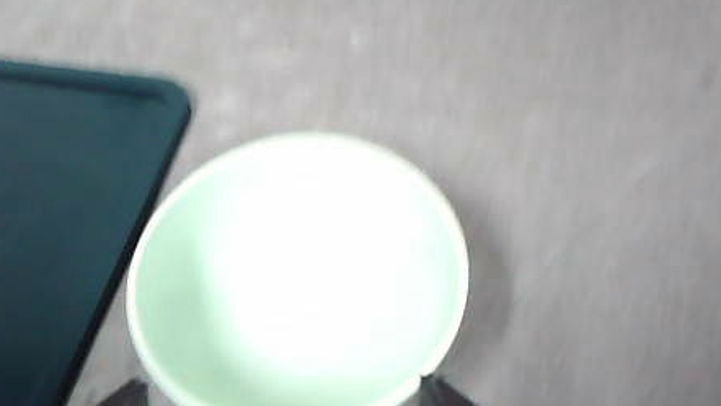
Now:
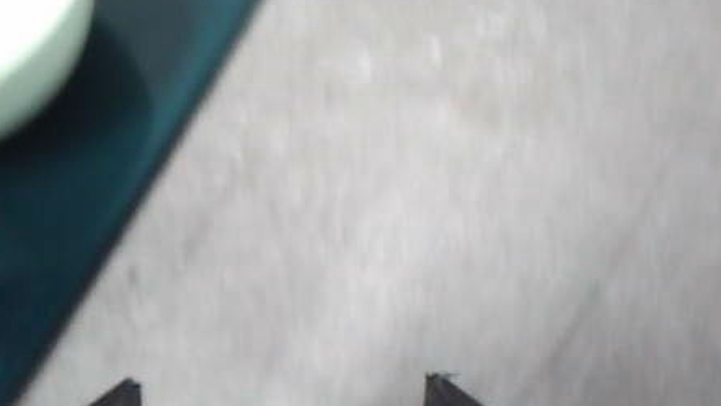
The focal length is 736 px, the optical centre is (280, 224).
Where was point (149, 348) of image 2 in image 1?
out of view
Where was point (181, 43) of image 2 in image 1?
[109, 222]
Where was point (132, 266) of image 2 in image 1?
[91, 390]
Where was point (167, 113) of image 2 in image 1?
[103, 274]
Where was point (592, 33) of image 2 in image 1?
[405, 156]
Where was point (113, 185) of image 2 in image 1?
[69, 334]
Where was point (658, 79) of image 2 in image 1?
[456, 179]
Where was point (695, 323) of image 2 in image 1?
[504, 350]
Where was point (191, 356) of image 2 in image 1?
out of view
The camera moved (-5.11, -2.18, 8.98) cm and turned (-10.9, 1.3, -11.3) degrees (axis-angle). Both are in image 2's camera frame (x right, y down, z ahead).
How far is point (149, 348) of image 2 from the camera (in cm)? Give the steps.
In image 1: out of view, so can't triangulate
Estimated depth ≈ 24.2 cm
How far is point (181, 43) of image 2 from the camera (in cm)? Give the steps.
In image 1: (109, 222)
Lens distortion: small
With the camera's turn undone = (109, 222) rotated by (10.9, -1.3, 11.3) degrees = (105, 44)
Shift in x = 105 − 181 = -76 px
Pixels from centre = 105 − 280 = -175 px
Depth = (focal length × move right − pixels from centre × move ahead) ÷ shift = (736 × (-5.11) − (-175) × 8.98) ÷ (-76) = (-3760.96 − (-1571.5)) ÷ (-76) = -2189.46 ÷ (-76) = 28.8 cm
